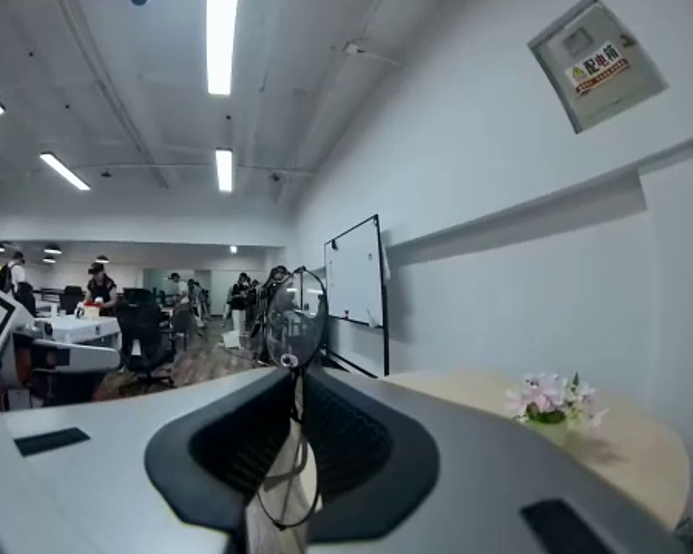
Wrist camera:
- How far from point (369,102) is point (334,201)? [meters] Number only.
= 1.334
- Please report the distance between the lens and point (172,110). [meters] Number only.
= 2.106
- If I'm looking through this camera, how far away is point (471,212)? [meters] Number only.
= 1.288
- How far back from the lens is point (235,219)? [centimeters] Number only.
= 459.6
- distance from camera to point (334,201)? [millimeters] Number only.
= 3076
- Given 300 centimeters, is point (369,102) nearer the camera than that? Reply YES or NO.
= YES
